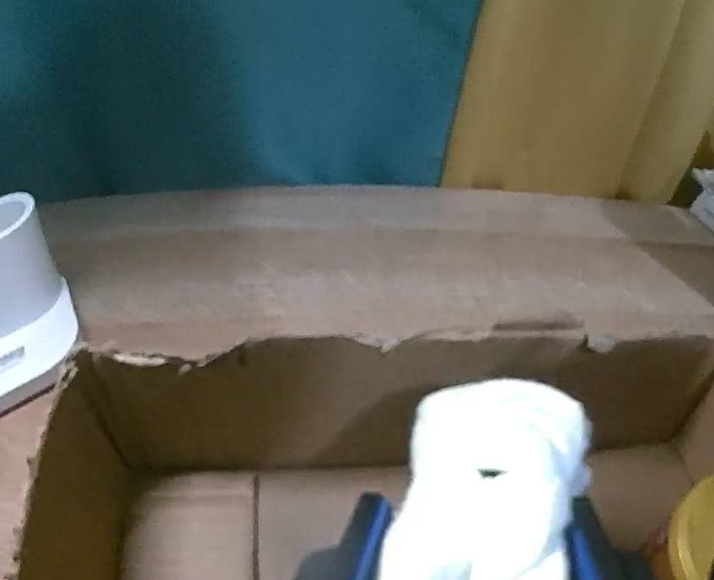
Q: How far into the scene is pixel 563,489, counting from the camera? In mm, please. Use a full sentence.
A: The depth of pixel 563,489 is 104 millimetres.
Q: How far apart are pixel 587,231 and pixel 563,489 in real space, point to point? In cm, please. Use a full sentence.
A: Taking depth into account, pixel 587,231 and pixel 563,489 are 32.4 centimetres apart.
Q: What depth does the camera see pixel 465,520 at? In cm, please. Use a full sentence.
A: Pixel 465,520 is at a depth of 9.9 centimetres.
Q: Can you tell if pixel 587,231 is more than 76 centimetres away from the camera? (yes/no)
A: no
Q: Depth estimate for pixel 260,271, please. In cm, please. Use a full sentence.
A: The camera is separated from pixel 260,271 by 32.4 centimetres.
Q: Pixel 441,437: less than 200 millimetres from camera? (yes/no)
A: yes
